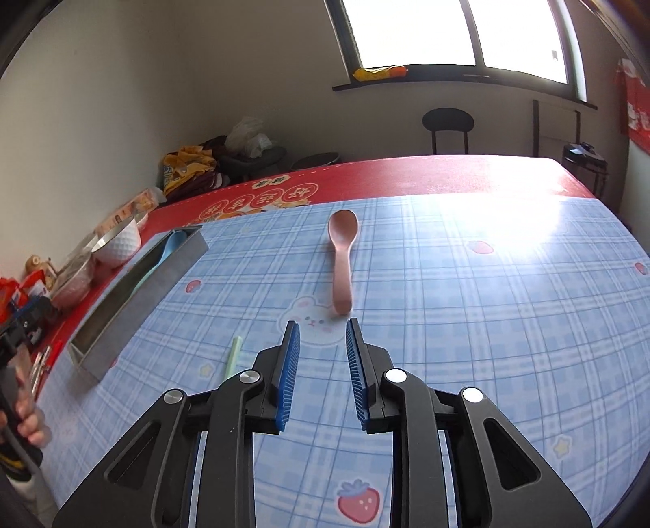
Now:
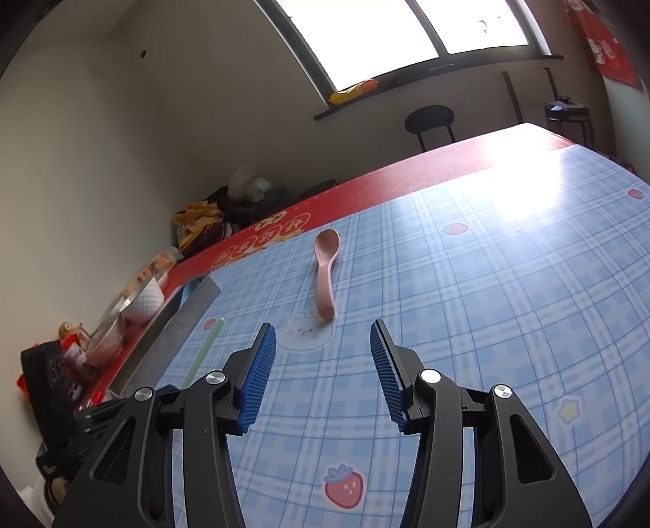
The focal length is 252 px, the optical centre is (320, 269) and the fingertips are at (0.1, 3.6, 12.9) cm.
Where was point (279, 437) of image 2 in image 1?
[285, 442]
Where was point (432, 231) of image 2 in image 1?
[457, 243]
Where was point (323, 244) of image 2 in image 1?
[339, 226]
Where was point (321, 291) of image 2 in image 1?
[339, 280]
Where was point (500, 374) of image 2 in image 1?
[514, 406]
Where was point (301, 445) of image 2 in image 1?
[310, 454]
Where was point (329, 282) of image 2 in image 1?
[348, 272]
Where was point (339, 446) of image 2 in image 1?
[355, 459]
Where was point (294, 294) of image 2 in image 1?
[300, 273]
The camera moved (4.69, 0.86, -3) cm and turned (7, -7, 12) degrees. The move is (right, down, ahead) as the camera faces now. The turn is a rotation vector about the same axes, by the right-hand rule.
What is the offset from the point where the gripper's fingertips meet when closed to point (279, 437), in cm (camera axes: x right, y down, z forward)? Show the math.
In image 1: (285, 442)
Lens distortion: too large to triangulate
Depth ≈ 15.1 cm
Right of the camera ≈ -3.0 cm
Down from the camera ≈ 12.1 cm
From the fingertips = (right, down, depth) - fingertips = (-3.0, 12.1, 15.1) - (0.1, 3.6, 12.9) = (-3.1, 8.5, 2.2) cm
Between the fingers? no
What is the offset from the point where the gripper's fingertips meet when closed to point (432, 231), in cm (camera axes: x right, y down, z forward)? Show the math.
In image 1: (457, 243)
Lens distortion: too large to triangulate
Depth ≈ 25.5 cm
Right of the camera ≈ 12.2 cm
Down from the camera ≈ -4.2 cm
From the fingertips = (right, down, depth) - fingertips = (12.2, -4.2, 25.5) - (0.1, 3.6, 12.9) = (12.1, -7.8, 12.6) cm
Between the fingers? no
